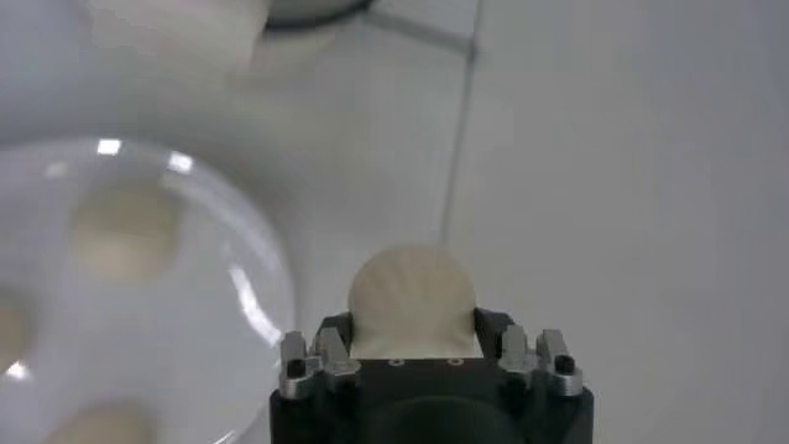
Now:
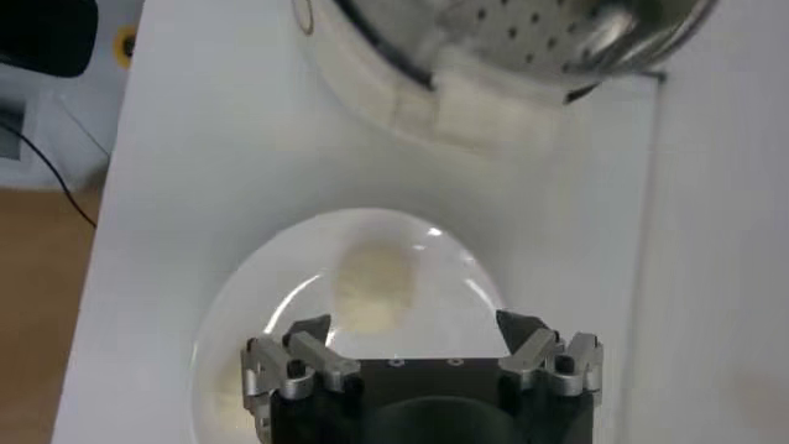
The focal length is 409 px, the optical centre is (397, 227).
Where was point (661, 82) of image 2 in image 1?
[471, 58]
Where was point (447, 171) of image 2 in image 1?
[229, 111]
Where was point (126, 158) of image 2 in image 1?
out of view
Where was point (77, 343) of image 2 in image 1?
out of view
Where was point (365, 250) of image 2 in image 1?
[112, 184]
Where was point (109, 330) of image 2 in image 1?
out of view
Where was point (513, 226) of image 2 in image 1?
[305, 178]
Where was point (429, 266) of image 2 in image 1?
[197, 209]
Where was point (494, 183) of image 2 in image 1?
[285, 131]
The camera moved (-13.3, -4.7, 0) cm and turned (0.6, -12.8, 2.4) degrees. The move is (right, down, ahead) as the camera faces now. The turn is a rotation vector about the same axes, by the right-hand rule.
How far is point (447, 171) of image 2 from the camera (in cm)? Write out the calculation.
In image 1: (229, 111)
Lens distortion: small
Without the rotation = (229, 111) rotated by (-0.6, 12.8, -2.4) degrees = (324, 128)
Shift in x = 324 - 447 = -123 px
Pixels from centre = 324 - 397 = -73 px
Depth = (focal length × move right - pixels from centre × move ahead) / shift = (409 × (-13.3) - (-73) × 0) / (-123) = (-5439.7 - 0) / (-123) = -5439.7 / (-123) = 44.2 cm
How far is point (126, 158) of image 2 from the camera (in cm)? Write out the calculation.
In image 1: out of view, so can't triangulate
Depth ≈ 35.1 cm
